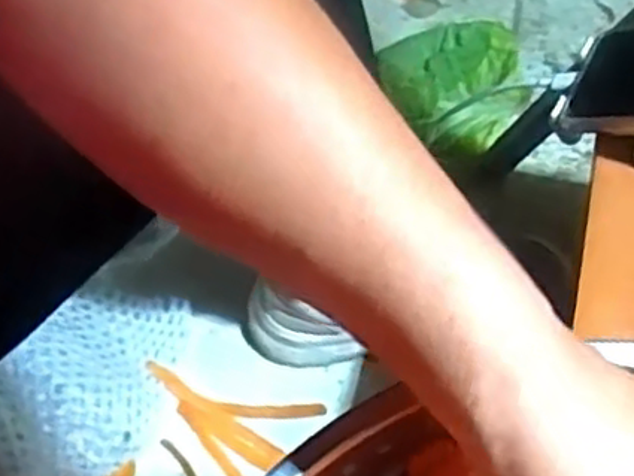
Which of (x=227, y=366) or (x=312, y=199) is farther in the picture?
(x=227, y=366)

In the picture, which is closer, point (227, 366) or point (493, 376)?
point (493, 376)

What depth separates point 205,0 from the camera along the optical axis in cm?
24.1

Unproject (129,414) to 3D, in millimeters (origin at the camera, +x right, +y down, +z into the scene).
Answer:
(-138, 127, 668)

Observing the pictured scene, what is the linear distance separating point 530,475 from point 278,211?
102 millimetres

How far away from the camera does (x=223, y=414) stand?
2.313 ft

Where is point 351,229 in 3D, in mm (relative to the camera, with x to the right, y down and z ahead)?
(10, -3, 255)

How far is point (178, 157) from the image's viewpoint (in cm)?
25.9

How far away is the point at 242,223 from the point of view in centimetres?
26.6

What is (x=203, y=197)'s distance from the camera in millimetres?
266

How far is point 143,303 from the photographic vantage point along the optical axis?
2.402 feet

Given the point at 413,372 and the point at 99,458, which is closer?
the point at 413,372

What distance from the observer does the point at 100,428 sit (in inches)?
25.70

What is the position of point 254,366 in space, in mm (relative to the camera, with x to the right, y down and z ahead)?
(-51, 102, 730)

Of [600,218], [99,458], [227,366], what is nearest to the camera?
[600,218]

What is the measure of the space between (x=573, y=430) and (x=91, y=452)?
0.466 meters

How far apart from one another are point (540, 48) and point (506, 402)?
0.686m

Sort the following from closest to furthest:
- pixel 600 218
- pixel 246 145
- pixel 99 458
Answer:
1. pixel 246 145
2. pixel 600 218
3. pixel 99 458

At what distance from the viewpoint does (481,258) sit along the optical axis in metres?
0.263

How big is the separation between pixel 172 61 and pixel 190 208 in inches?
2.02

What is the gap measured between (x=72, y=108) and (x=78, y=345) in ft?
1.472

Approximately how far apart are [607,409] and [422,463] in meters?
0.102

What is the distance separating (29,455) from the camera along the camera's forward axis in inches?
25.20
